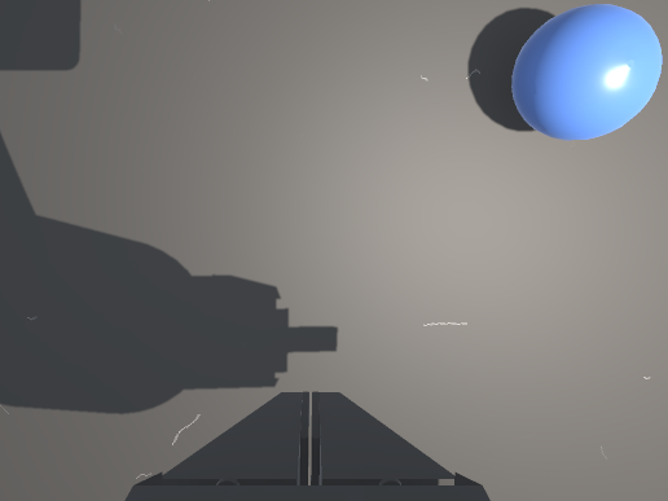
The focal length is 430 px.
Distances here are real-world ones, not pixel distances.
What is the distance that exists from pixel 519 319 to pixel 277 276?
0.105 meters

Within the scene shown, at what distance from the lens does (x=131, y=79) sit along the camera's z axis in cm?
14.8

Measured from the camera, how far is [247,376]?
0.181m

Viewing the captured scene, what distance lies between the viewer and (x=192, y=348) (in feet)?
0.575

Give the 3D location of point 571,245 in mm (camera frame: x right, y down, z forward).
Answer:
(99, -2, 181)

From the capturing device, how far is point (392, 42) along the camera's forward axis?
15.5cm

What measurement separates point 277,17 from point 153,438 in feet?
0.576

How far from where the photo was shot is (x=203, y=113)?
0.154m

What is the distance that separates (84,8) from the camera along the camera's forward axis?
0.464ft

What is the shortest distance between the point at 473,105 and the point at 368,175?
48 mm

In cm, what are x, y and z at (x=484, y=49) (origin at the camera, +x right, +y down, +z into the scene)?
(5.7, -7.6, 15.9)

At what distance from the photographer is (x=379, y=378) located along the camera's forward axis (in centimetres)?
18.7

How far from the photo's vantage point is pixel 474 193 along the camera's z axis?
17.2 cm

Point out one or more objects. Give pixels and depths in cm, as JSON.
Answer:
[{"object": "ball", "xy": [587, 71], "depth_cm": 12.5}]

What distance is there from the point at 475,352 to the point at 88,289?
0.529ft
